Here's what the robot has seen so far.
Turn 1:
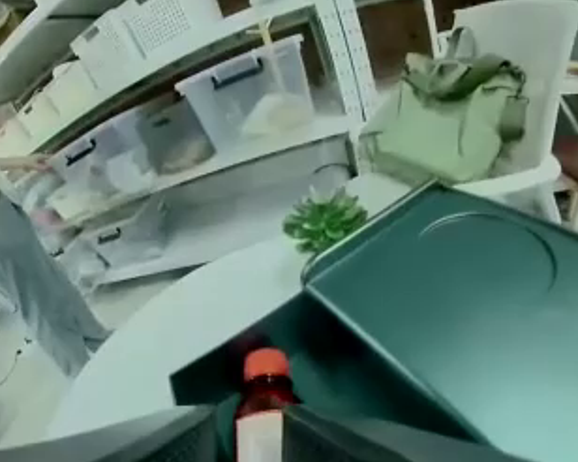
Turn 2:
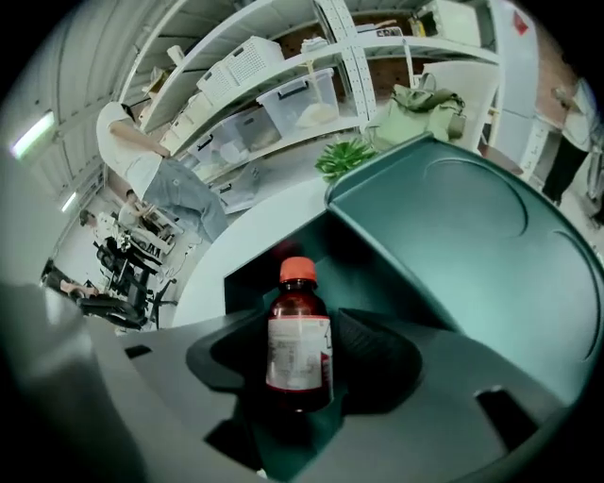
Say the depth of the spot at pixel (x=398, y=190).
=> 8.2 cm
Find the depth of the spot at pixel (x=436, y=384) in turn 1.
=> 10.6 cm
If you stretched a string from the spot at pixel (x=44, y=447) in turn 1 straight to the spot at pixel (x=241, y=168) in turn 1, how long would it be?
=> 173.8 cm
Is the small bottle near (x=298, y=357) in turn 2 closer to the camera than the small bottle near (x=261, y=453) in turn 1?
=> Yes
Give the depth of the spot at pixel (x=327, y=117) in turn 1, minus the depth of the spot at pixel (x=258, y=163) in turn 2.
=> -41.9 cm
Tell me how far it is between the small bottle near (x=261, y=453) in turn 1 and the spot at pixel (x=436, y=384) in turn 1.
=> 8.8 cm
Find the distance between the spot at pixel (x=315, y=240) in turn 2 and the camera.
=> 12.5 cm
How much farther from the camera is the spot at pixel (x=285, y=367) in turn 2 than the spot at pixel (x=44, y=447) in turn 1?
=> 2.6 cm
